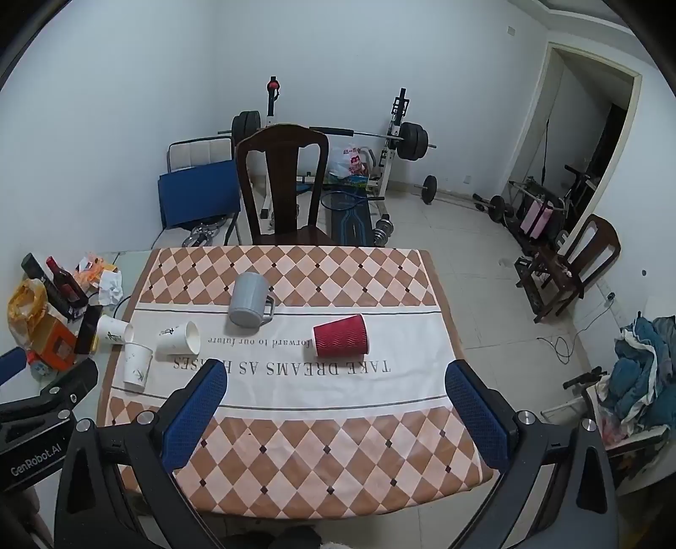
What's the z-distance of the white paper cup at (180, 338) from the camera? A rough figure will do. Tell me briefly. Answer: 18 inches or so.
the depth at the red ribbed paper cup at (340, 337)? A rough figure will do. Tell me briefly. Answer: Around 20 inches.
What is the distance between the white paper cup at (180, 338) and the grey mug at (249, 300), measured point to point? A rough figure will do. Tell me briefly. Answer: Approximately 7 inches.
